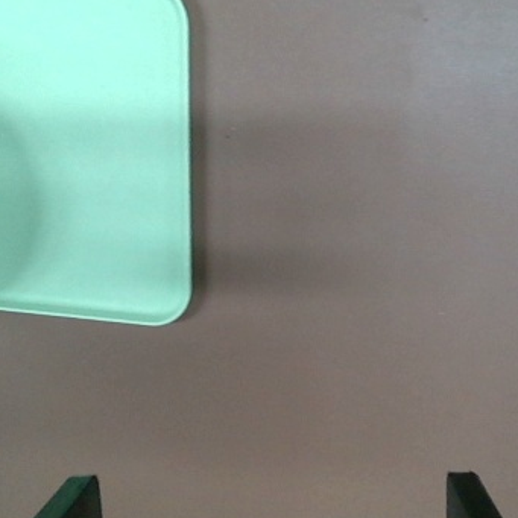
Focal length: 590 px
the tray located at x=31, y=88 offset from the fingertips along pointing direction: 31 cm.
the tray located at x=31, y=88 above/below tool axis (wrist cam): Up: 16 cm.
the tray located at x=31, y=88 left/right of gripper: Left.
